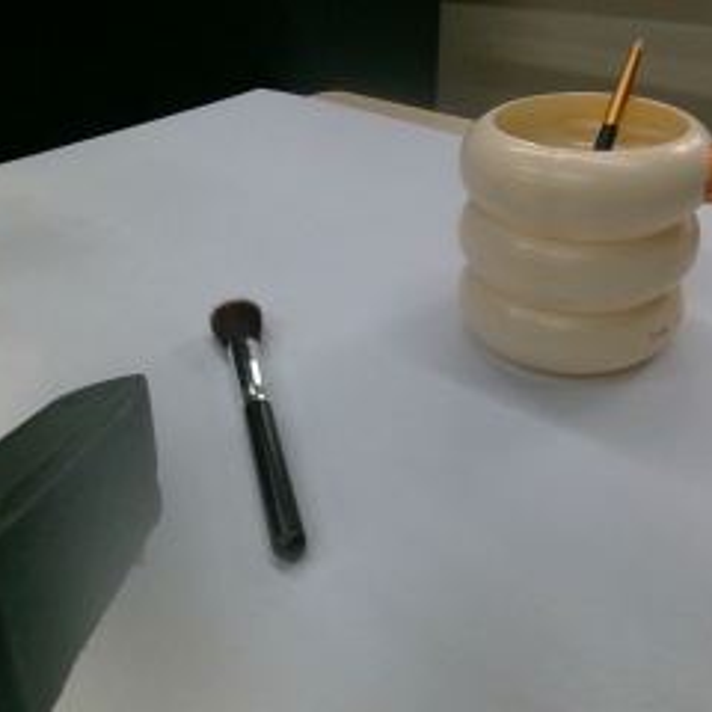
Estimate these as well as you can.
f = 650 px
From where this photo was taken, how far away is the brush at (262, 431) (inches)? Approx. 9.7 inches
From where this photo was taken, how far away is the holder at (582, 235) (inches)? Approx. 9.4 inches
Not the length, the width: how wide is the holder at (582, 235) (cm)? Approx. 9.4 centimetres
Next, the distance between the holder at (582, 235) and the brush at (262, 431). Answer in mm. Approx. 141 millimetres
